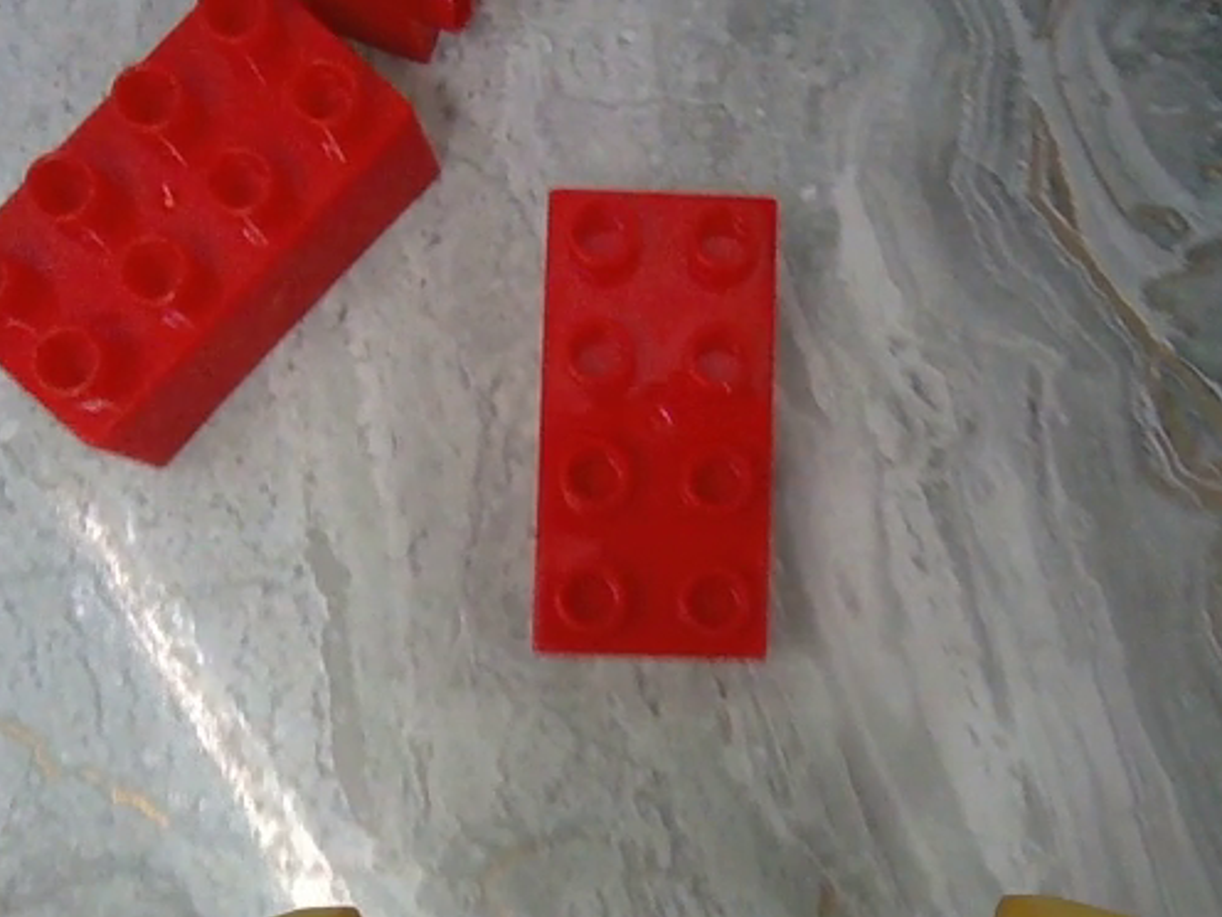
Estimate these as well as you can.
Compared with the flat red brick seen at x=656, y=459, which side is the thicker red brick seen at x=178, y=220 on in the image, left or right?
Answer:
Left.
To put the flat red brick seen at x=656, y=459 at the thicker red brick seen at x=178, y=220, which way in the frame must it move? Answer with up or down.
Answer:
Up.
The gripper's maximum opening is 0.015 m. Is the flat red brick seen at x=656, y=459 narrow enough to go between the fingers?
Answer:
No.
